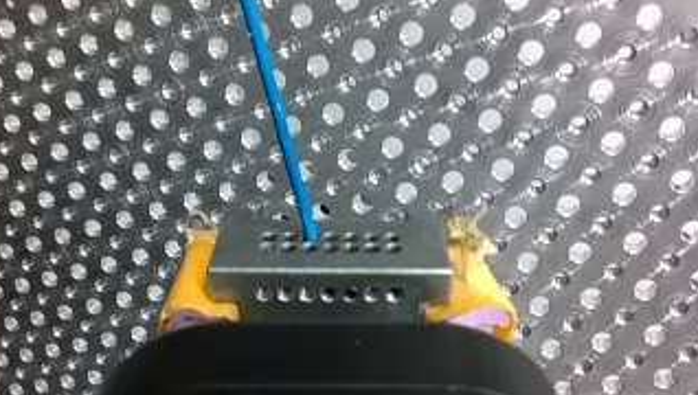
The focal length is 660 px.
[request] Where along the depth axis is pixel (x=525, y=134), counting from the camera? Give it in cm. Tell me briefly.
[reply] 25.8 cm, roughly.
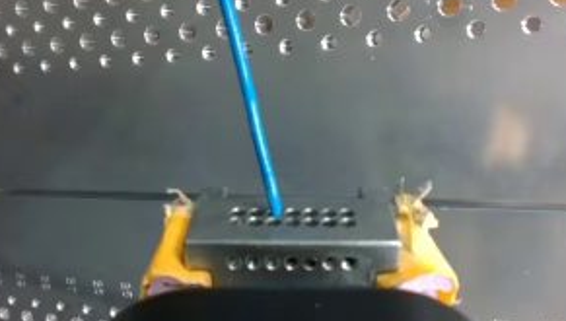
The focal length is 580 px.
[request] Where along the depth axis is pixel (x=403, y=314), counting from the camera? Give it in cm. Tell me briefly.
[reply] 8.0 cm, roughly.
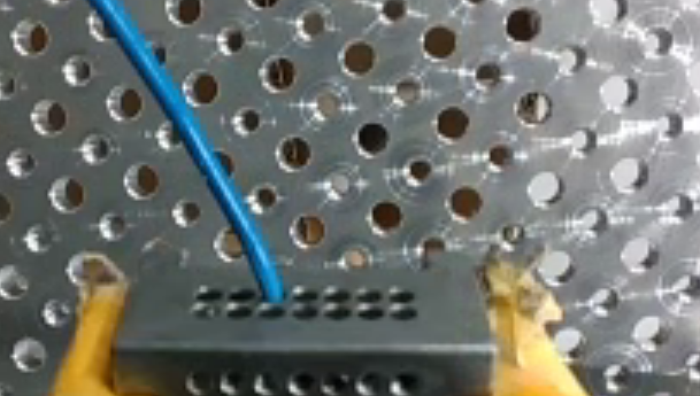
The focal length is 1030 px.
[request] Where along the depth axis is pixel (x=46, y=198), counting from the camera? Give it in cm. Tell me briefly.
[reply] 26.4 cm, roughly.
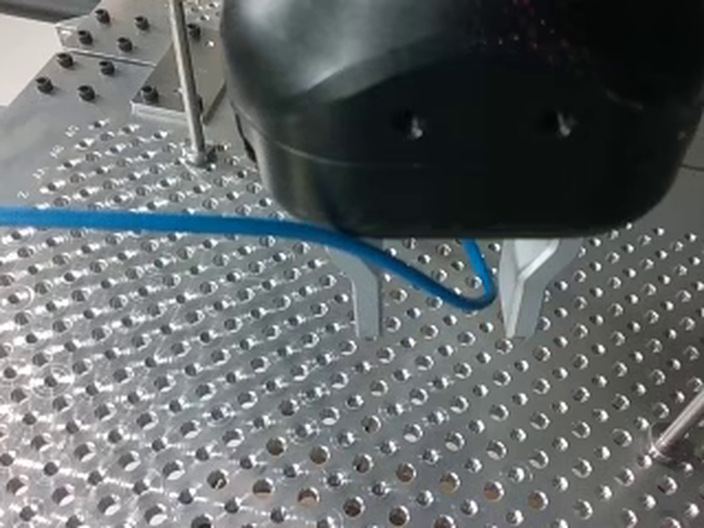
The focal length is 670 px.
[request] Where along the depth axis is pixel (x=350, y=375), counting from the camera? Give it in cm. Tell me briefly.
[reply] 33.1 cm, roughly.
